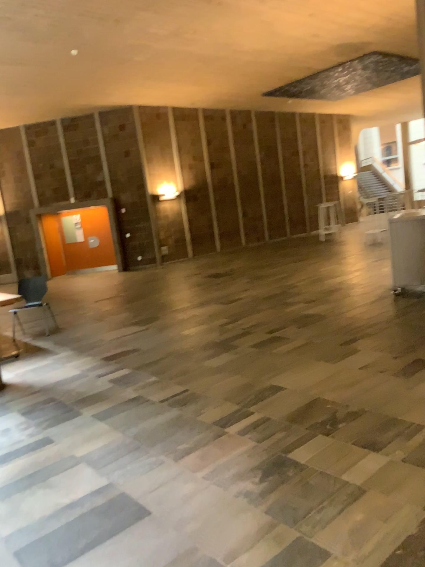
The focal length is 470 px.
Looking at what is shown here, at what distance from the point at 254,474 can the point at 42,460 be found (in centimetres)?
142

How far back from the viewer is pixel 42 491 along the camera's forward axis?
265cm

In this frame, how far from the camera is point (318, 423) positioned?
3.01 m

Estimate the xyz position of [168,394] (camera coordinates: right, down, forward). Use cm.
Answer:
(-37, 92, 383)

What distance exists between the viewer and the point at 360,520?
81.8 inches

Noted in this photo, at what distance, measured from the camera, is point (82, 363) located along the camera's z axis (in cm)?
488

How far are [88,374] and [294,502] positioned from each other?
9.10 ft

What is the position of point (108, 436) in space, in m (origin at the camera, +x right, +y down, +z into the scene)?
(-0.72, 1.06, 3.22)

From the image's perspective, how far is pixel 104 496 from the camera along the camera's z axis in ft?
8.27

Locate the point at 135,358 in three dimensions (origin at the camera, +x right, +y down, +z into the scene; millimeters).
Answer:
(-811, 796, 4859)

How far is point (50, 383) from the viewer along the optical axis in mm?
4383

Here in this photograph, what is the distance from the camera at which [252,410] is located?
333 centimetres

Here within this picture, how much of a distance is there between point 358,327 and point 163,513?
320 cm

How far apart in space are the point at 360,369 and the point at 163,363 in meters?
1.87

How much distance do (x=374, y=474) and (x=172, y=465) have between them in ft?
3.66

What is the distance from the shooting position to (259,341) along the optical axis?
4.88 m

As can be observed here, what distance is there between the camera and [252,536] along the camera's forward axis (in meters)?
2.06
